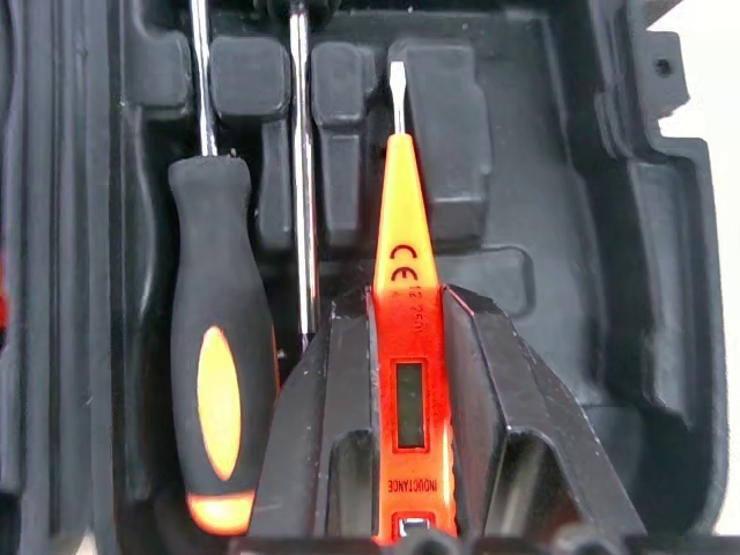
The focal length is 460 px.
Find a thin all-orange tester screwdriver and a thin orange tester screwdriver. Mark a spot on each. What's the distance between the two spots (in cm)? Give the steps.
Thin all-orange tester screwdriver: at (407, 347), depth ≈ 9.6 cm
Thin orange tester screwdriver: at (402, 301), depth ≈ 9.8 cm
Offset in the image plane ≈ 1.0 cm
Depth offset = 9.8 - 9.6 = 0.2 cm
Distance = √(offset in the image plane² + depth offset²) = √(1.0² + 0.2²) = 1.0 cm
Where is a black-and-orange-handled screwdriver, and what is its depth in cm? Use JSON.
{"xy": [220, 392], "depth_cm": 9.5}
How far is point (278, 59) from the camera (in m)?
0.106
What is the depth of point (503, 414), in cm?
6.1
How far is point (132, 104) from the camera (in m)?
0.102
